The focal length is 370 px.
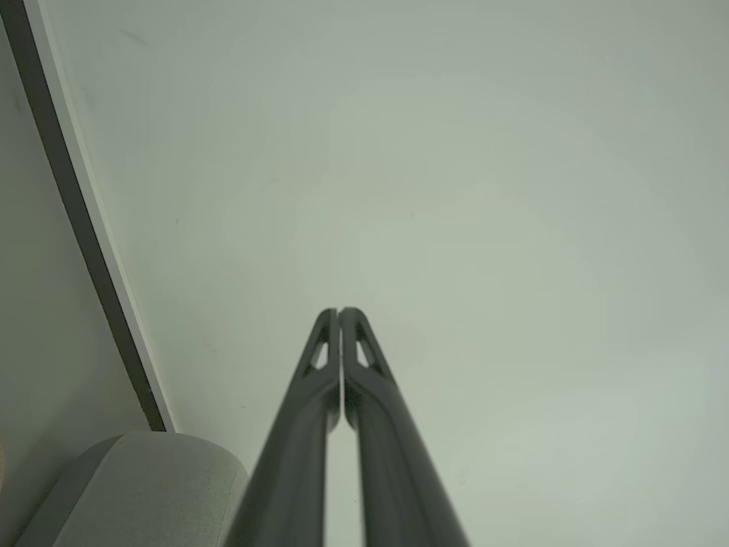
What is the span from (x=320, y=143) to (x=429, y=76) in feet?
0.601

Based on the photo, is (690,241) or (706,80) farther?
(690,241)

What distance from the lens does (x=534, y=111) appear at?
580mm

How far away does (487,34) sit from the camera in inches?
20.79

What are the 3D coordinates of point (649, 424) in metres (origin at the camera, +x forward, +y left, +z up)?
(0.939, -0.711, -0.377)

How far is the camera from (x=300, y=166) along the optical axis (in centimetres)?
59.9

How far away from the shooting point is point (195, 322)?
74.0 centimetres

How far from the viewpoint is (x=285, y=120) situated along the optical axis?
564 mm

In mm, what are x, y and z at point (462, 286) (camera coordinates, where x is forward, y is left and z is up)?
(723, -185, -26)

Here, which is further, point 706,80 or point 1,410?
point 706,80

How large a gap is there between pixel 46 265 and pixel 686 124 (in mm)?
1052

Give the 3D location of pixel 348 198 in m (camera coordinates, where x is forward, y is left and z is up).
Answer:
(0.629, 0.028, 0.126)

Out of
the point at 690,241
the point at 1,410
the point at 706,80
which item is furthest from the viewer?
the point at 690,241

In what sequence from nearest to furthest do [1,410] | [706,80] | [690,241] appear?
[1,410], [706,80], [690,241]

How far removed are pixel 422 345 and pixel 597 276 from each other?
0.352 metres

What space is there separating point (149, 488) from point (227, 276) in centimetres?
37.8

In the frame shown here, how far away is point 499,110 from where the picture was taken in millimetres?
576

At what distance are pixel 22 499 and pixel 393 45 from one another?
0.896 metres

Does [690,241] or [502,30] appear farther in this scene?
[690,241]

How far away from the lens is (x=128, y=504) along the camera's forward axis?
49.9 cm

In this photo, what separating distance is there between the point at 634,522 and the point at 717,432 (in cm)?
44.8

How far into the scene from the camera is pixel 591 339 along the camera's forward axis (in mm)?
796

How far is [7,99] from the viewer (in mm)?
487
